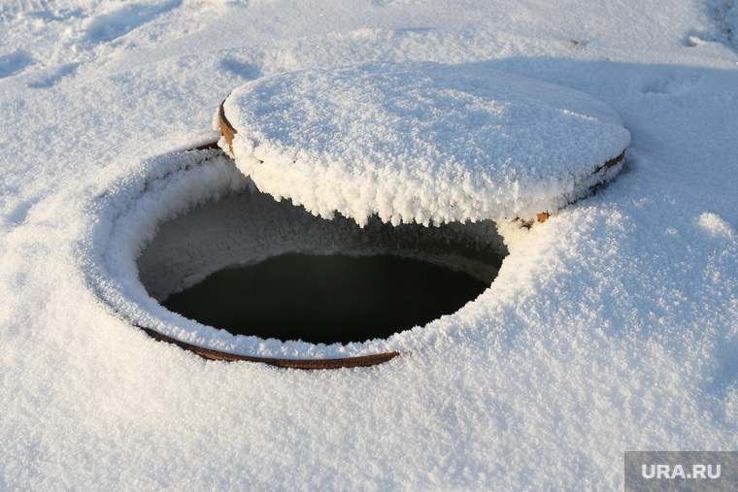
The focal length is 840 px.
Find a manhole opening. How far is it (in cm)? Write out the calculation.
Location: (315, 270)
Opposite edges: (137, 264), (495, 276)
Size in the image = √((495 - 137)² + (276 - 264)²) = 358 px
Actual size ≈ 55.0 cm
Distance = focal length × actual size / size in the image = 840 × 55.0 / 358 = 129.1 cm
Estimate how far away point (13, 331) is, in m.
0.974
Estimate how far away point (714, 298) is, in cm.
93.8
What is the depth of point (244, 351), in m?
0.890
